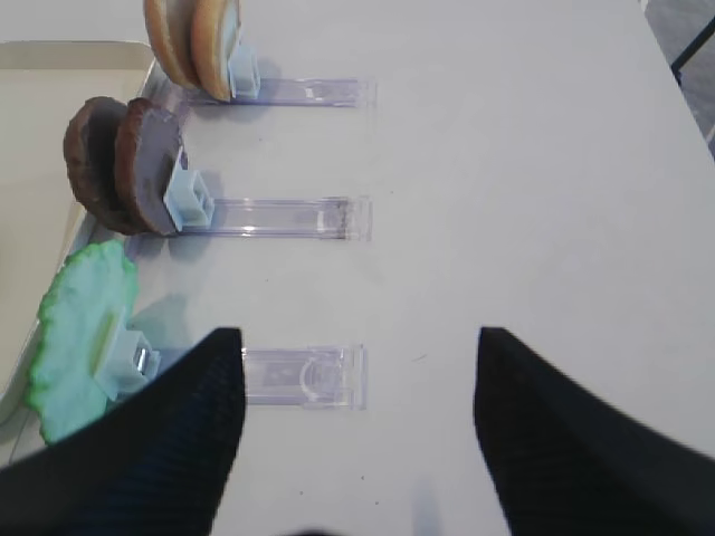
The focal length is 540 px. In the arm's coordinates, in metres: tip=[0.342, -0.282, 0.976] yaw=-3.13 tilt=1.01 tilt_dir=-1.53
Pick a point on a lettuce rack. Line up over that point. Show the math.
Lettuce rack: at (303, 376)
Where the gripper would land: (370, 529)
Offset right in the picture ≈ -0.041 m
Offset up in the picture ≈ 0.083 m
Picture right, in the arm's axes = (cos(yaw), sin(yaw)) = (cos(-3.13), sin(-3.13)) = (-1.000, -0.012)
Picture up, in the arm's axes = (-sin(yaw), cos(yaw)) = (0.012, -1.000)
Move = offset right × picture right + offset up × picture up = -0.041 × (-1.000, -0.012) + 0.083 × (0.012, -1.000) = (0.042, -0.083) m
New position = tip + move = (0.342, -0.282) + (0.042, -0.083) = (0.384, -0.365) m
Length of the move = √(0.042² + (-0.083)²) = 0.093 m
Lined up before the move (within 0.02 m)? 0.093 ≥ 0.02, so no
